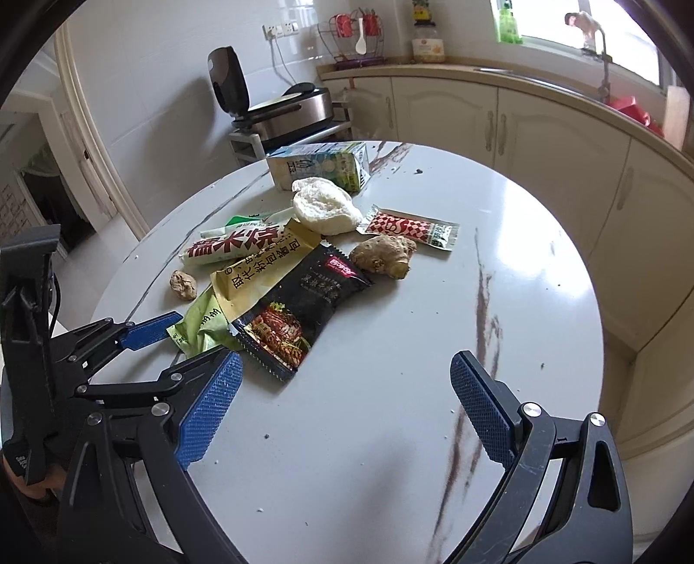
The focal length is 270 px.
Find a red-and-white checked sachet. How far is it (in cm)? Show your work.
Pixel: (410, 228)
Endpoints: (363, 218), (457, 237)
Size in the image = sqrt((457 - 363)^2 + (237 - 218)^2) = 96 px
Physical size ≈ 8.4 cm
Distance from the camera = focal length * physical size / size in the image = 270 * 8.4 / 96 = 23.6 cm
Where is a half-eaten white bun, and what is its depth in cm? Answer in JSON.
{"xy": [323, 208], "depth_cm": 20.9}
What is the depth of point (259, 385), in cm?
15.2
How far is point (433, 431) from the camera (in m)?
0.116
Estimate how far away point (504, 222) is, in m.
0.212
